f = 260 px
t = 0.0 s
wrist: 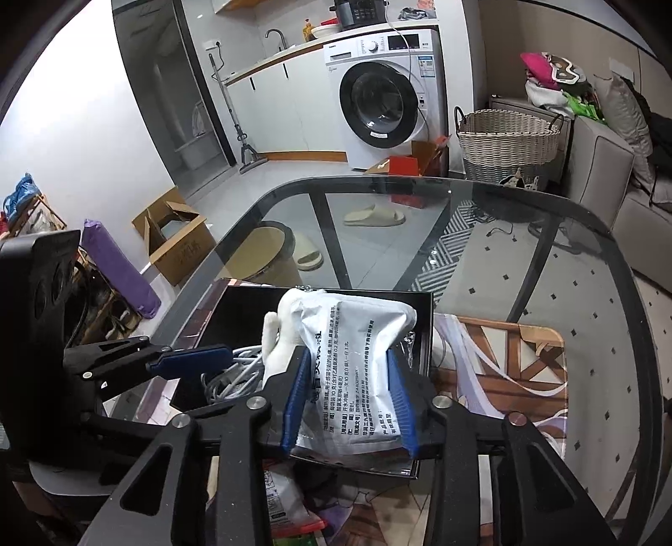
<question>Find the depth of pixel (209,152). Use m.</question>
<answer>1.792 metres</answer>
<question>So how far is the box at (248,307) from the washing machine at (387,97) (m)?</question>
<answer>1.276 metres</answer>
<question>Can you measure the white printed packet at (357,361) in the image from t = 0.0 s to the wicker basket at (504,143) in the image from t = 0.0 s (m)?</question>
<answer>0.939 metres</answer>
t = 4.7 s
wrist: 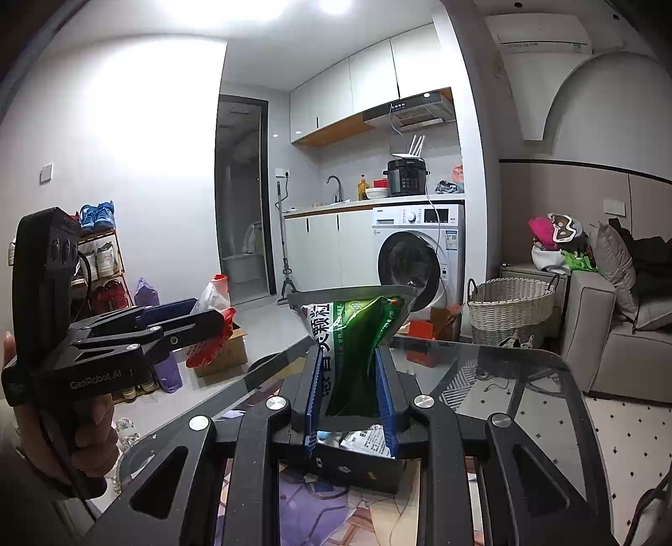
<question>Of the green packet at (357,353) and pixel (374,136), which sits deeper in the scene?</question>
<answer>Pixel (374,136)</answer>
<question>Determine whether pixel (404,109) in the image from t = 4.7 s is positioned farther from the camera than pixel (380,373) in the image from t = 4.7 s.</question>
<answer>Yes</answer>
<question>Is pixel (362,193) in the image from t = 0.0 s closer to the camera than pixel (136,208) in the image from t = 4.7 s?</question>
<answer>Yes</answer>
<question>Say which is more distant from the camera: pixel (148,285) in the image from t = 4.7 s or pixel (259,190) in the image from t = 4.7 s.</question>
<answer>Pixel (259,190) in the image from t = 4.7 s</answer>
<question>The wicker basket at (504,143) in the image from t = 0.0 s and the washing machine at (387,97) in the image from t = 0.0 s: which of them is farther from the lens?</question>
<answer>The washing machine</answer>
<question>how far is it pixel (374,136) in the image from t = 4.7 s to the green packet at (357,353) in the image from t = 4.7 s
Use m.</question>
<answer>2.478 metres</answer>
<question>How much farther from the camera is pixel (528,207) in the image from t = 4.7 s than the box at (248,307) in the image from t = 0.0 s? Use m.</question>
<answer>1.138 metres</answer>
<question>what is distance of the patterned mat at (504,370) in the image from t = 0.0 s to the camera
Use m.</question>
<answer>0.185 metres</answer>
